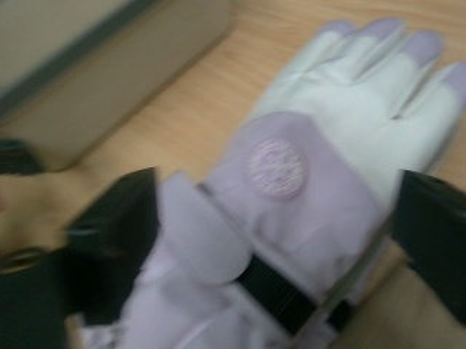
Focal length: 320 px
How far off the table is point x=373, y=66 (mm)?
68

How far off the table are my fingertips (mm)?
98

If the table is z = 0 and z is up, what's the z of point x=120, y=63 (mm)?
51

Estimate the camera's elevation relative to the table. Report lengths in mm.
197

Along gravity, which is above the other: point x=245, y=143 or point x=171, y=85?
point x=245, y=143

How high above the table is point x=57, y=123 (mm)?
44

